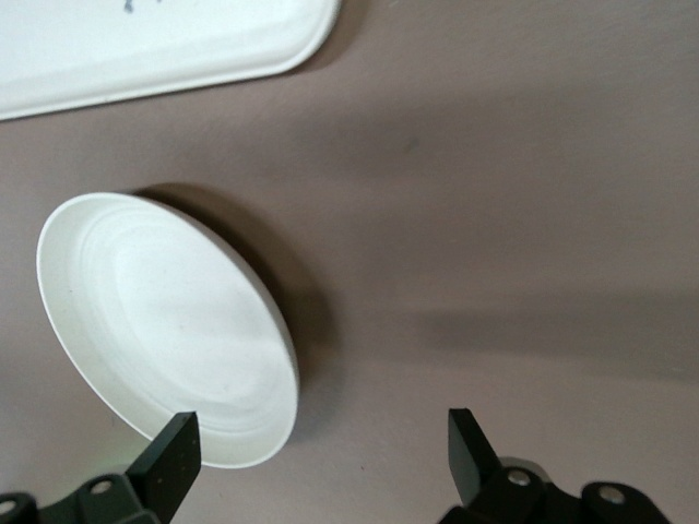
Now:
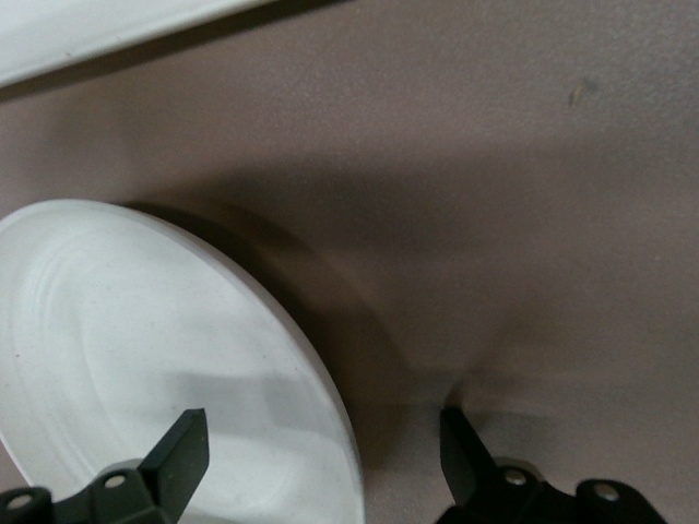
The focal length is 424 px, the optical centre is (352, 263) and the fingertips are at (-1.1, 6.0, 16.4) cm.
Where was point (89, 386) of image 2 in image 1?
[121, 313]
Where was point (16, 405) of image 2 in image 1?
[71, 324]
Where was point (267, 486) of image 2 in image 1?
[245, 378]
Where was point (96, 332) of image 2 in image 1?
[126, 276]
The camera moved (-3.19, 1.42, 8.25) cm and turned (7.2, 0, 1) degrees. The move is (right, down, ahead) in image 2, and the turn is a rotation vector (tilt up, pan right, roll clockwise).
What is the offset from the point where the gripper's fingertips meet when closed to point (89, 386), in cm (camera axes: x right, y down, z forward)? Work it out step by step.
Match in image 1: (121, 313)
Lens distortion: small
With the camera's turn undone = (121, 313) rotated by (-7.2, 0, -1) degrees = (117, 372)
Shift in x = 117 - 89 = 28 px
Pixels from centre = 117 - 352 = -235 px
Depth = (focal length * move right - pixels from centre * move ahead) / shift = (424 * (-3.19) - (-235) * 8.25) / 28 = (-1352.56 - (-1938.75)) / 28 = 586.19 / 28 = 20.9 cm
Right of the camera: about -13.2 cm
Down from the camera: about 6.1 cm
From the fingertips = (right, down, depth) - fingertips = (-13.2, 6.1, 20.9) - (-1.1, 6.0, 16.4) = (-12.1, 0.1, 4.5) cm
Between the fingers? no
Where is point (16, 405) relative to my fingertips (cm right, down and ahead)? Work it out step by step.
Match in image 1: (71, 324)
Lens distortion: small
With the camera's turn undone = (71, 324) rotated by (-7.2, 0, -1) degrees = (65, 385)
Shift in x = 65 - 16 = 49 px
Pixels from centre = 65 - 352 = -287 px
Depth = (focal length * move right - pixels from centre * move ahead) / shift = (424 * (-3.19) - (-287) * 8.25) / 49 = (-1352.56 - (-2367.75)) / 49 = 1015.19 / 49 = 20.7 cm
Right of the camera = (x - centre x) * depth / focal length = (16 - 352) * 20.7 / 424 = -16.4 cm
Down from the camera = (y - centre y) * depth / focal length = (405 - 263) * 20.7 / 424 = 6.9 cm
From the fingertips = (right, down, depth) - fingertips = (-16.4, 6.9, 20.7) - (-1.1, 6.0, 16.4) = (-15.3, 0.9, 4.3) cm
Between the fingers? no
